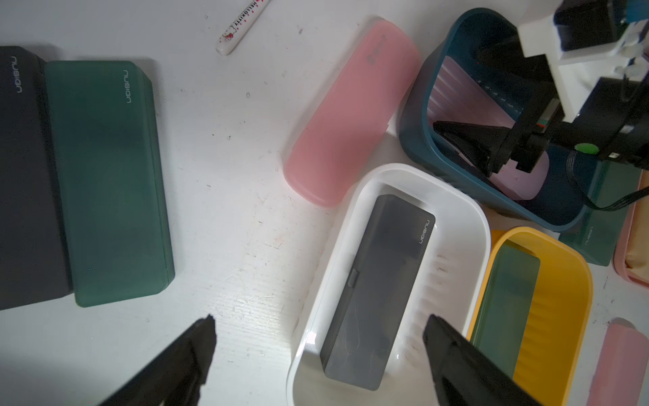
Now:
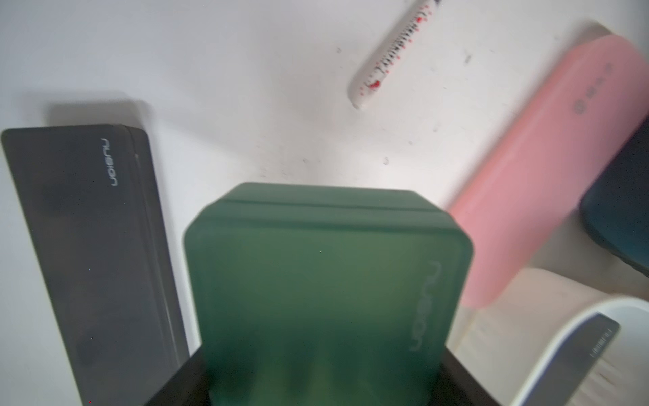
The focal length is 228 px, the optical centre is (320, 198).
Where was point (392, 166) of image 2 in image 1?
[253, 98]
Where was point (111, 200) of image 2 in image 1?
[0, 95]
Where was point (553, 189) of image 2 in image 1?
[368, 115]
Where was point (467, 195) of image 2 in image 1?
[310, 120]
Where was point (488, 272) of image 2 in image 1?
[333, 177]
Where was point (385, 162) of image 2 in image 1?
[248, 95]
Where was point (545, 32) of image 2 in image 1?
[349, 20]
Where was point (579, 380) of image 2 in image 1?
[416, 263]
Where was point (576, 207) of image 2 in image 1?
[396, 136]
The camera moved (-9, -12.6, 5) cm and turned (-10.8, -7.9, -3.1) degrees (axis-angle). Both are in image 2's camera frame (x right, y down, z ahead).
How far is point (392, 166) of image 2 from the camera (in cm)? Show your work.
Match in image 1: (253, 98)
Lens distortion: small, but non-square pixels can throw off triangulation
Depth: about 18.2 cm
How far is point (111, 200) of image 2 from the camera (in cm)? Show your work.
Match in image 1: (0, 95)
Lens distortion: small
Corrected for the turn = (0, 95) rotated by (10.8, 7.9, 3.1) degrees = (59, 45)
Parallax in y = 45 - 200 = -155 px
Pixels from centre = 45 - 198 = -153 px
Depth = (focal length * move down - pixels from centre * move ahead) / parallax = (228 * (-12.6) - (-153) * 5) / (-155) = (-2872.8 - (-765)) / (-155) = -2107.8 / (-155) = 13.6 cm
